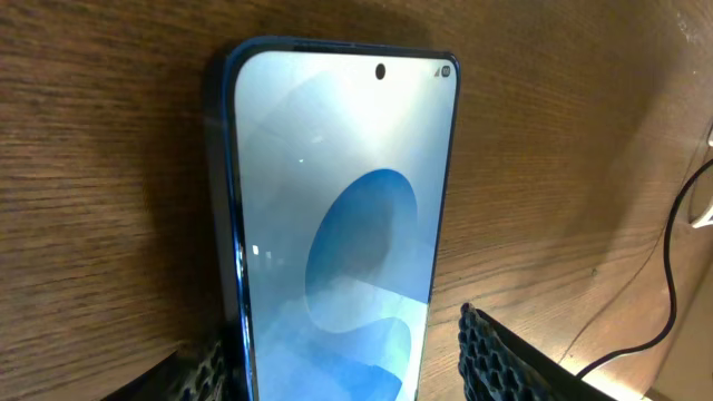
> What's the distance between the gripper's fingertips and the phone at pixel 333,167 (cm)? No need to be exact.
4 cm
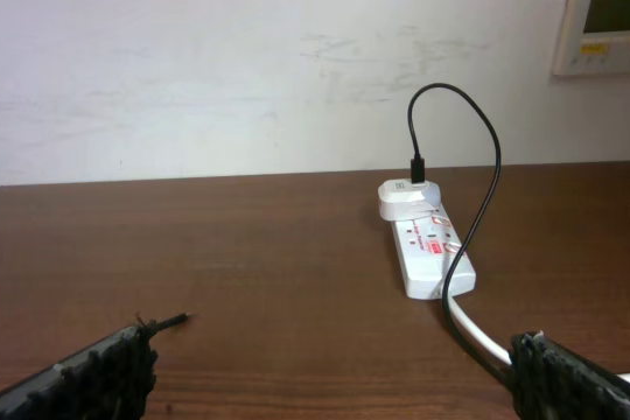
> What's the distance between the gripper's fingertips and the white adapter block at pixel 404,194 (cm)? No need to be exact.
35 cm
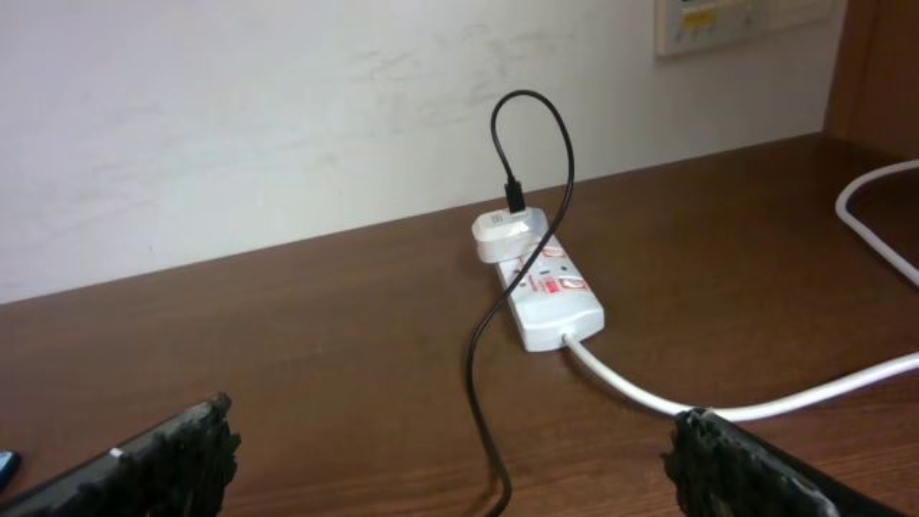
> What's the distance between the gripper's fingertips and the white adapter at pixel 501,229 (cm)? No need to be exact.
34 cm
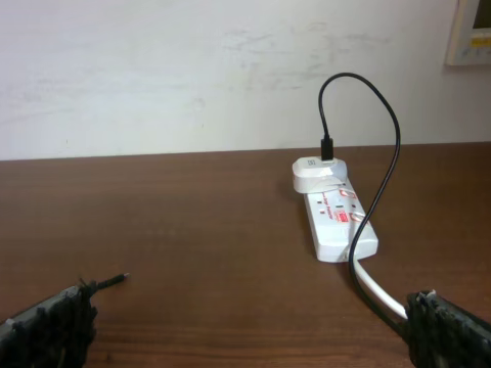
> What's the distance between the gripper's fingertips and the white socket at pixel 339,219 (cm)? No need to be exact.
30 cm
